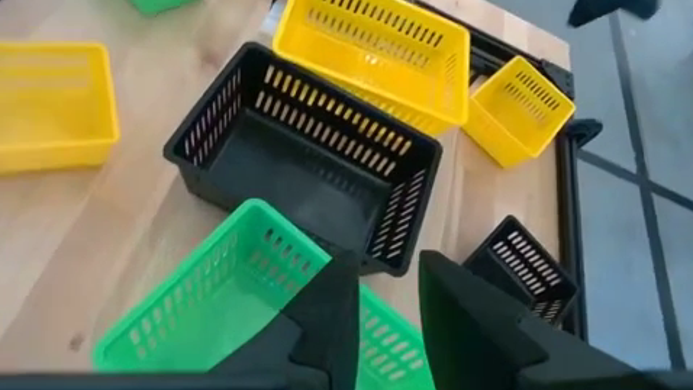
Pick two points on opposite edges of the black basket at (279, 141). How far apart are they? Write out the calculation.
Physical size ≈ 15.8 cm
Edges: (197, 102), (420, 224)
Size in pixels = √((420 - 197)² + (224 - 102)²) = 254 px
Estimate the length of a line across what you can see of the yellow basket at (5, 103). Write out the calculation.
Physical size ≈ 11.7 cm
Edges: (5, 171), (9, 44)
Size in pixels = √((9 - 5)² + (171 - 44)²) = 127 px
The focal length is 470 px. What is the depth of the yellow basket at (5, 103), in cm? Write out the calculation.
Depth = focal length · physical size / size in pixels = 470 · 11.7 / 127 = 43.3 cm
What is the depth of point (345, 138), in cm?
35.8
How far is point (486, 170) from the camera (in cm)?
63.5
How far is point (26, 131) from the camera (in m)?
0.441
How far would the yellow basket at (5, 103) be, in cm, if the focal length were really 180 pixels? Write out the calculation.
Depth = focal length · physical size / size in pixels = 180 · 11.7 / 127 = 16.6 cm
